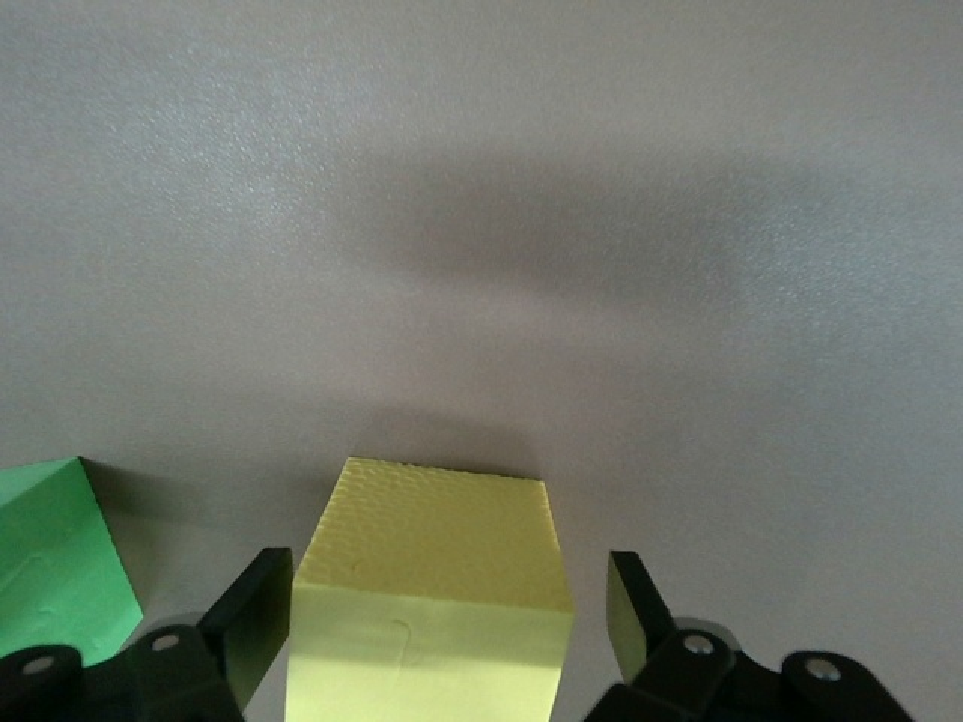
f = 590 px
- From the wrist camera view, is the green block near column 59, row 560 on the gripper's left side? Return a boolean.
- True
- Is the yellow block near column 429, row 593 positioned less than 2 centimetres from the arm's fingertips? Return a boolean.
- False
